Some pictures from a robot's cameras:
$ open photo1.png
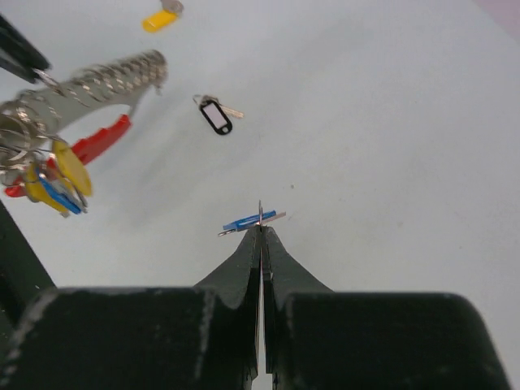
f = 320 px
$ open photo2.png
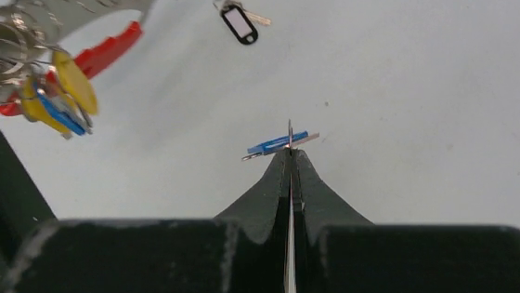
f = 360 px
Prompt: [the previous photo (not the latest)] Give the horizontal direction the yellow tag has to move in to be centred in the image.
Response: Right.

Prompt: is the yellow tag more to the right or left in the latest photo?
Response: Left.

